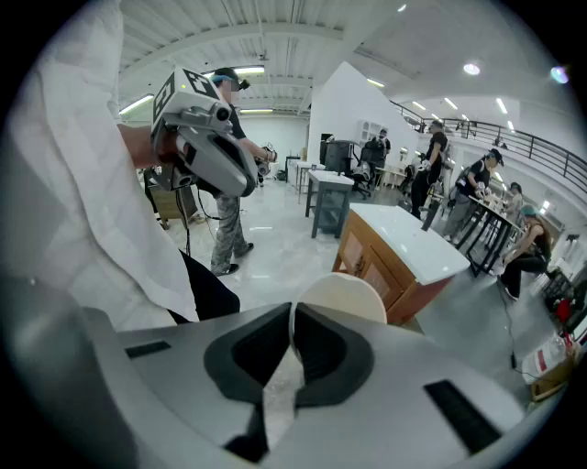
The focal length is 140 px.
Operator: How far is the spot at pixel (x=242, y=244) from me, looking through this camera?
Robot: 135.9 cm
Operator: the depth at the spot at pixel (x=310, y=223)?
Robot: 209.2 cm
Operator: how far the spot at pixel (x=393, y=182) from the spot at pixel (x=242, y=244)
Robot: 502.4 cm
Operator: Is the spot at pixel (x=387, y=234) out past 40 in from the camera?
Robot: nope
